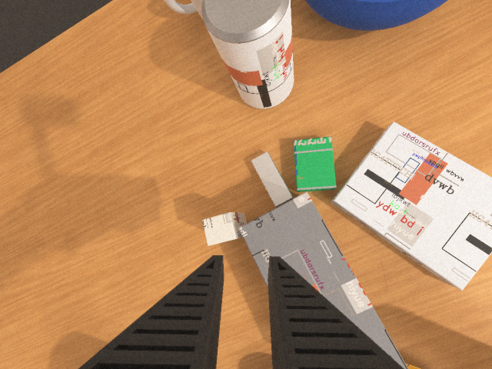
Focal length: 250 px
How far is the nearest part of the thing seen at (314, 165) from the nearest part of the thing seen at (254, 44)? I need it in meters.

0.05 m.

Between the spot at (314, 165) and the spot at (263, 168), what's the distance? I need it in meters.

0.05 m.

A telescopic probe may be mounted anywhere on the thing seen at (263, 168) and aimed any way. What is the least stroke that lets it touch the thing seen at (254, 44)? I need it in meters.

0.05 m.

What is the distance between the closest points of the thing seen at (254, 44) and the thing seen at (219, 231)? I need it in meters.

0.12 m.

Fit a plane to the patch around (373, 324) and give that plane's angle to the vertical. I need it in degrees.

90°.

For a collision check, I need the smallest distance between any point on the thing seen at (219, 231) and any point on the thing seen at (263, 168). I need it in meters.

0.03 m.

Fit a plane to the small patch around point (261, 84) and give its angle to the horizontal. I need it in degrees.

90°.

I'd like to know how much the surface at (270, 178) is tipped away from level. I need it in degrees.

0°.

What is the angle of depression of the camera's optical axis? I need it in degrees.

76°.

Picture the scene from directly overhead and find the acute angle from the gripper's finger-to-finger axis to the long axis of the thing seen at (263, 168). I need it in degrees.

62°.

